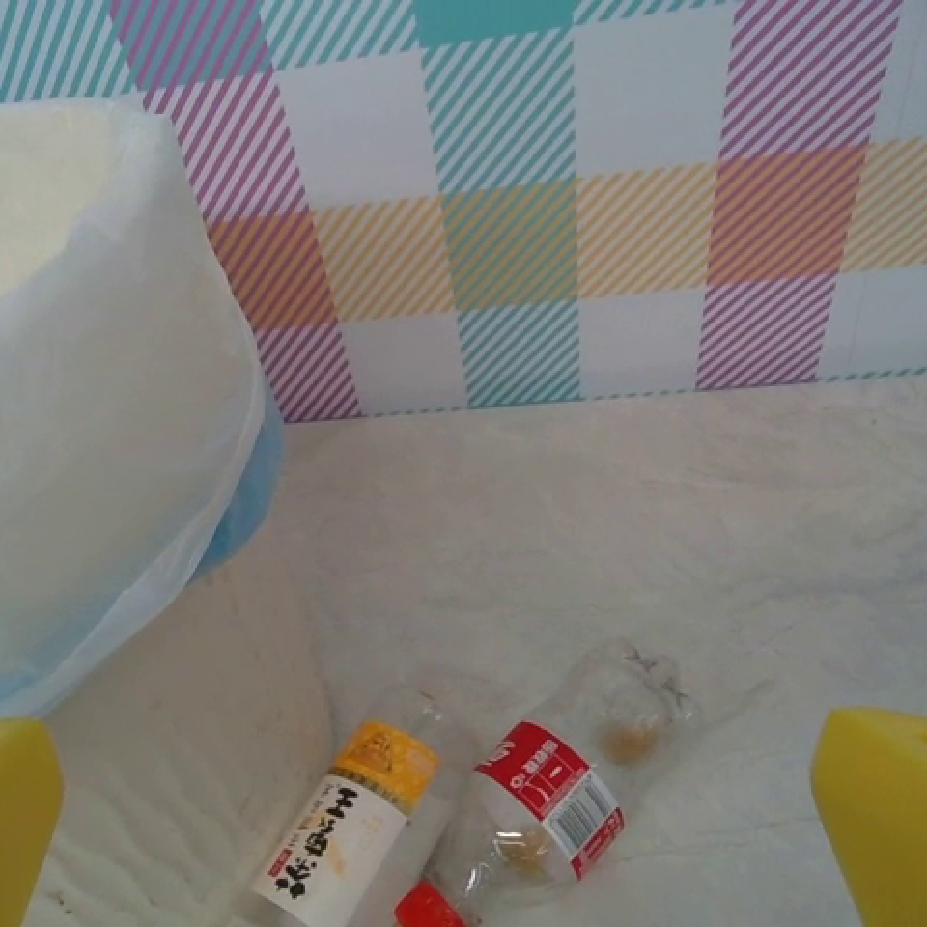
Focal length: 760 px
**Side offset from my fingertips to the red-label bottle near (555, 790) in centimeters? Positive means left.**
-5.2

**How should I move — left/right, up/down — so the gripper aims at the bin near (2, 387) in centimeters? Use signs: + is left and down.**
+8.5, -2.0

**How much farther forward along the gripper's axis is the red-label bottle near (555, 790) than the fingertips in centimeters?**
14.8

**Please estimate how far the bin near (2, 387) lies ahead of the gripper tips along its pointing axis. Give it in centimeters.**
7.3

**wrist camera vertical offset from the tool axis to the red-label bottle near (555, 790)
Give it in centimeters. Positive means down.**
+17.9

